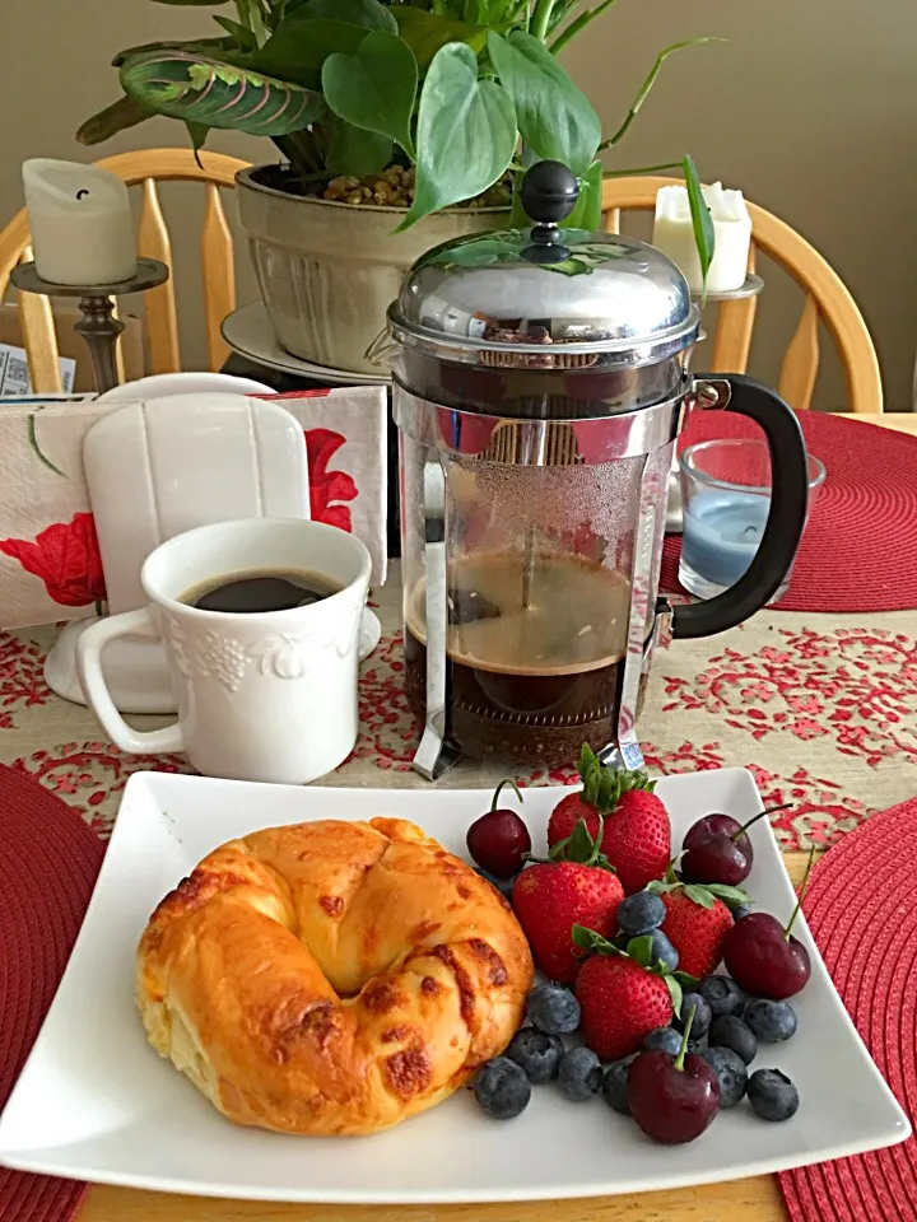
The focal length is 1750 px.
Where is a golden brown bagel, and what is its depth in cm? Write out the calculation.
Pixel: (333, 975)
Endpoints: (138, 990), (531, 964)
Size in pixels = √((531 - 138)² + (990 - 964)²) = 394 px
Actual size ≈ 12.4 cm
Distance = focal length · actual size / size in pixels = 1750 · 12.4 / 394 = 55.1 cm
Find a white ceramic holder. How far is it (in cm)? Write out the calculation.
Pixel: (175, 498)
Endpoints: (80, 702), (248, 383)
Size in pixels = √((248 - 80)² + (702 - 383)²) = 361 px
Actual size ≈ 14.6 cm
Distance = focal length · actual size / size in pixels = 1750 · 14.6 / 361 = 70.8 cm
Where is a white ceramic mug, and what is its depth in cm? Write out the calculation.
Pixel: (247, 656)
Endpoints: (158, 752), (339, 531)
Size in pixels = √((339 - 158)² + (752 - 531)²) = 286 px
Actual size ≈ 11.0 cm
Distance = focal length · actual size / size in pixels = 1750 · 11.0 / 286 = 67.3 cm
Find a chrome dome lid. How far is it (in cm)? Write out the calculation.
Pixel: (547, 292)
Endpoints: (401, 292), (689, 294)
Size in pixels = √((689 - 401)² + (294 - 292)²) = 288 px
Actual size ≈ 10.2 cm
Distance = focal length · actual size / size in pixels = 1750 · 10.2 / 288 = 62.0 cm
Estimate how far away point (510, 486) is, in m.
0.69
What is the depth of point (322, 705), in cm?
68.0
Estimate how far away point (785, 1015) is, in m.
0.56
